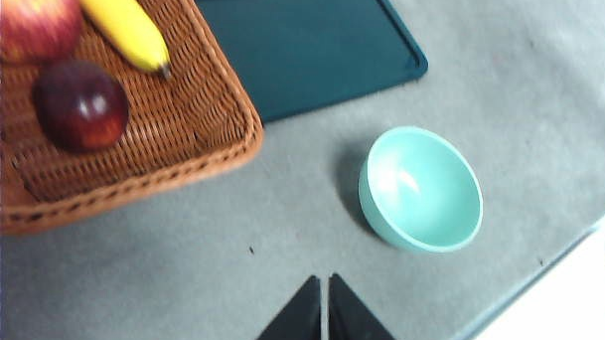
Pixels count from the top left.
- finger alignment to the dark tray at pixel (309, 40): 2 cm to the left; 4 cm up
- gap fingertips the plum at pixel (82, 105): 25 cm
- measured depth of the dark tray at pixel (309, 40): 50 cm
